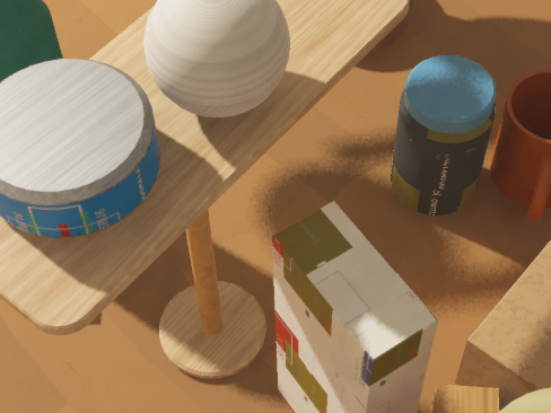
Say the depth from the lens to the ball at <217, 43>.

~0.461 metres.

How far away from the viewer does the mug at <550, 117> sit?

~0.801 metres.

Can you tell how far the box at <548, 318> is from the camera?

~0.662 metres.

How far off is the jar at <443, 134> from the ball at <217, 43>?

~0.282 metres.

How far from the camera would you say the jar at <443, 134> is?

~0.706 metres.

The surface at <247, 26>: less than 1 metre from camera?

Yes.

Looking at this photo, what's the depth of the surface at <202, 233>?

~0.617 metres.

